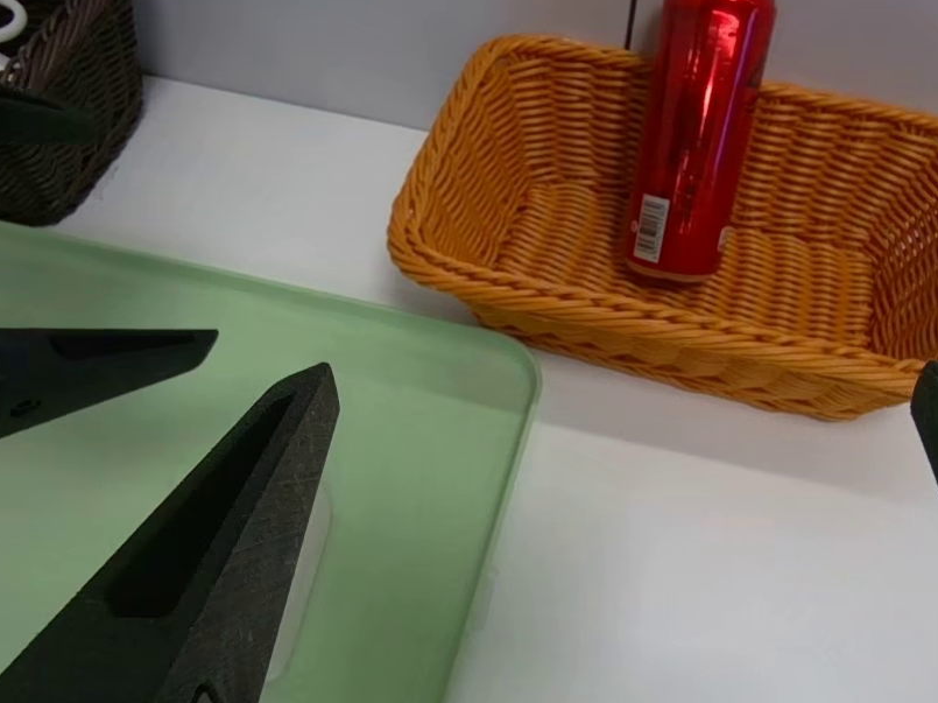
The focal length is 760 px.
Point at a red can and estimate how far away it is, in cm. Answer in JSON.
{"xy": [668, 185], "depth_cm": 40.1}
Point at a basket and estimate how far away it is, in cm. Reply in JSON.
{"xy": [854, 294], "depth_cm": 45.5}
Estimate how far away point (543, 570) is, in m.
0.365
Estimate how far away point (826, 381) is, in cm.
34.6
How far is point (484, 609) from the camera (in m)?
0.354
